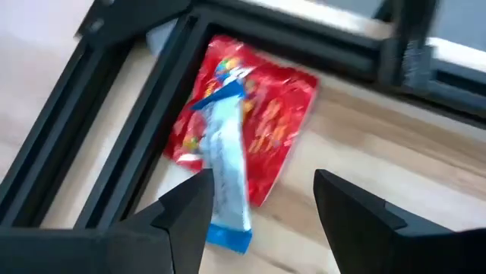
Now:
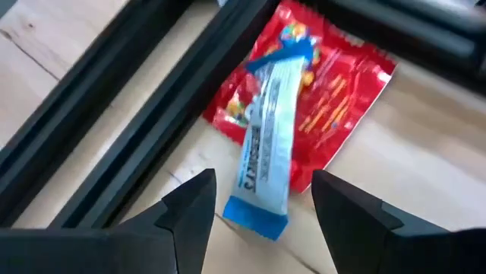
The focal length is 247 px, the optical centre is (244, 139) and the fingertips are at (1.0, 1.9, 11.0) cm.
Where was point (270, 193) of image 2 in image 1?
[232, 213]
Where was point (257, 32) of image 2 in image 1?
[196, 70]
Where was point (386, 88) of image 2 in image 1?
[314, 102]
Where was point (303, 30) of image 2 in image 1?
[235, 63]
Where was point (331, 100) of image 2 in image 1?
[271, 121]
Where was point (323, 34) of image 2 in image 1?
[253, 64]
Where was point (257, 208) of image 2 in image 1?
[222, 227]
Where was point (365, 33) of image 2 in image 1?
[288, 54]
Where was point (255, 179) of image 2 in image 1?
[218, 203]
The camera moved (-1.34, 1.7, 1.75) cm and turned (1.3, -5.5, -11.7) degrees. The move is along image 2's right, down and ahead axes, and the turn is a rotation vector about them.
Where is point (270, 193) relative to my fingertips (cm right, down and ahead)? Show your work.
Match in image 1: (232, 213)
Lens distortion: small
With the camera's turn undone = (232, 213) rotated by (-1.3, 5.5, 11.7) degrees = (240, 217)
Shift in x = 240 - 270 = -30 px
Pixels from centre = 240 - 244 = -4 px
Depth = (focal length * move right - pixels from centre * move ahead) / shift = (247 * (-1.34) - (-4) * 1.75) / (-30) = (-330.98 - (-7)) / (-30) = -323.98 / (-30) = 10.8 cm
Right of the camera = (x - centre x) * depth / focal length = (270 - 244) * 10.8 / 247 = 1.1 cm
Down from the camera = (y - centre y) * depth / focal length = (193 - 139) * 10.8 / 247 = 2.4 cm
From the fingertips = (right, down, depth) - fingertips = (1.1, 2.4, 10.8) - (1.0, 1.9, 11.0) = (0.1, 0.5, -0.2) cm
Would closing now pinch that exact spot? yes
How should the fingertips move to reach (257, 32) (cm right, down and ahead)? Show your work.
Match in image 1: (196, 70)
Lens distortion: small
With the camera's turn undone = (196, 70) rotated by (-1.3, 5.5, 11.7) degrees = (234, 71)
Shift in y = 71 - 32 = 39 px
Pixels from centre = 71 - 139 = -68 px
Depth = (focal length * move down - pixels from centre * move ahead) / shift = (247 * 1.7 - (-68) * 1.75) / 39 = (419.9 - (-119)) / 39 = 538.9 / 39 = 13.8 cm
Right of the camera = (x - centre x) * depth / focal length = (257 - 244) * 13.8 / 247 = 0.7 cm
Down from the camera = (y - centre y) * depth / focal length = (32 - 139) * 13.8 / 247 = -6.0 cm
From the fingertips = (right, down, depth) - fingertips = (0.7, -6.0, 13.8) - (1.0, 1.9, 11.0) = (-0.3, -7.9, 2.8) cm
Would closing now pinch that exact spot? no
